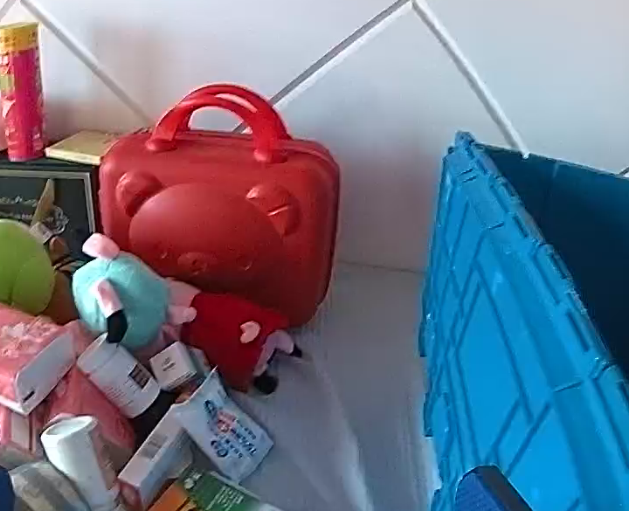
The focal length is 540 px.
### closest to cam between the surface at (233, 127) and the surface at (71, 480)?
The surface at (71, 480) is nearer.

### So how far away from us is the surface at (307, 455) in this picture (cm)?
Somewhere near 52cm.

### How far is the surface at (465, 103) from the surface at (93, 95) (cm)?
roughly 57cm

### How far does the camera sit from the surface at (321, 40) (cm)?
It's 73cm away.

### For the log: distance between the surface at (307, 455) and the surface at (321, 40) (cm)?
About 55cm, straight-line.

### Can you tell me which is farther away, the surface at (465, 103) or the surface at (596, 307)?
It would be the surface at (465, 103).

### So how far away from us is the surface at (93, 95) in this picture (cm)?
Looks like 78cm.

